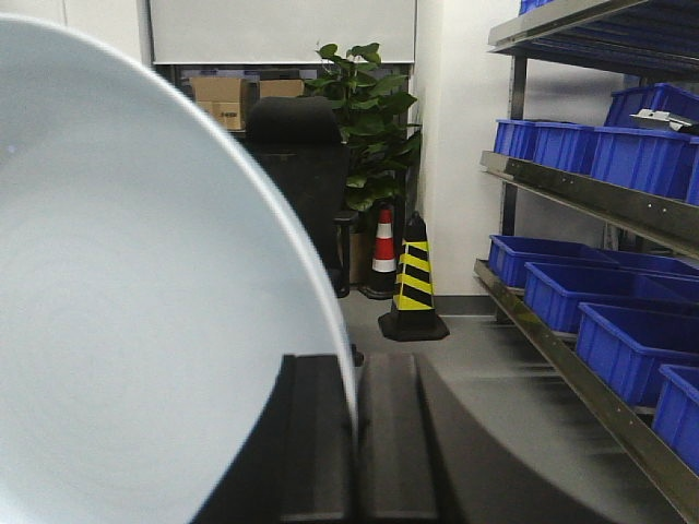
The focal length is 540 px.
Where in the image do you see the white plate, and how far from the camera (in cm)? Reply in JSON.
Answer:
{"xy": [142, 306], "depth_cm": 15.2}

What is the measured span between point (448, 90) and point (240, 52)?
1548 mm

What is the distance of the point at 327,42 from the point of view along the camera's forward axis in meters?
3.456

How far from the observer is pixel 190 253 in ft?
0.483

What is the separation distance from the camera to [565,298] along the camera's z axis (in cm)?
182.4

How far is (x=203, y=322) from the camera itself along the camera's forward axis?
14.8 centimetres

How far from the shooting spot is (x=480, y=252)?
2.809 metres

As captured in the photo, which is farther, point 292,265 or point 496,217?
point 496,217

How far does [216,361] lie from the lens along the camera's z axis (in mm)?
148

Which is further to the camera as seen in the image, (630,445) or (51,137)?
(630,445)

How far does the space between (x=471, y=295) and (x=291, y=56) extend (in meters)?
1.913

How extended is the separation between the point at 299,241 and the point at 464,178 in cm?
269.9

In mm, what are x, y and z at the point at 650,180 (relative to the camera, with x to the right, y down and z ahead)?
(721, -152, 1309)

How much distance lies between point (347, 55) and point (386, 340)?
1765mm

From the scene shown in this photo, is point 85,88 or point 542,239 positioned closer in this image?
point 85,88

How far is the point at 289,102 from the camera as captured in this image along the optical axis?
224.6 cm

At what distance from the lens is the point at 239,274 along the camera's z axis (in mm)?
141

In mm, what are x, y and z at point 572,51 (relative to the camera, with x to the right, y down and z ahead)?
(933, -809, 2285)
